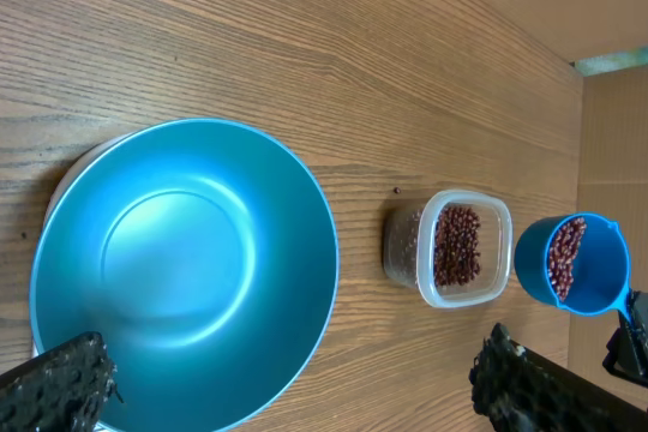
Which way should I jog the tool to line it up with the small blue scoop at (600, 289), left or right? Right
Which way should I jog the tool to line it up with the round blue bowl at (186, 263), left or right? Left
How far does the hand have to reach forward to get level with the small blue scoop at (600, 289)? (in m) 0.207 m
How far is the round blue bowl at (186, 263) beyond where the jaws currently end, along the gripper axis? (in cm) 15.2 cm
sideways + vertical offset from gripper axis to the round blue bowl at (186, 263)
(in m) 0.077 m left; 0.072 m down
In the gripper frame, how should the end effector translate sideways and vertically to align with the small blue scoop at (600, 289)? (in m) 0.264 m right; 0.135 m down
